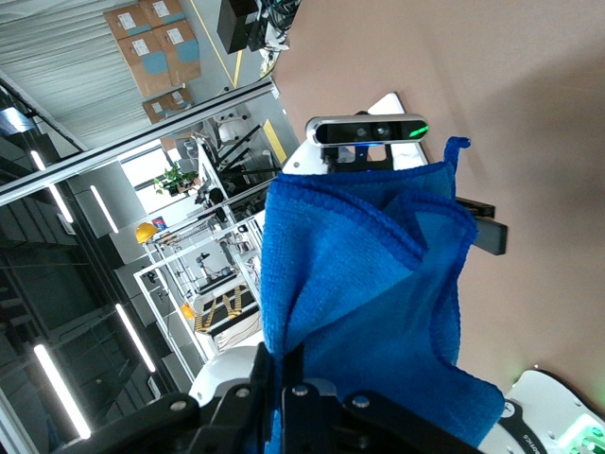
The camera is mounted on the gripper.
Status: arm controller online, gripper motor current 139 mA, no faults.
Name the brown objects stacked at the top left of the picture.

Cardboard boxes

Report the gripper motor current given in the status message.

The gripper motor current is 139 mA.

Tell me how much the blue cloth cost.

I can't tell the cloth's price from the photo.

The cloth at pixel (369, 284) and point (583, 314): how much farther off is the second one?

~16.4 inches

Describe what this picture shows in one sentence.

A robot gripper holds a blue cloth above a brown surface, with another robot's camera nearby and a workshop with metal frames, cardboard boxes and strip lights in the background.

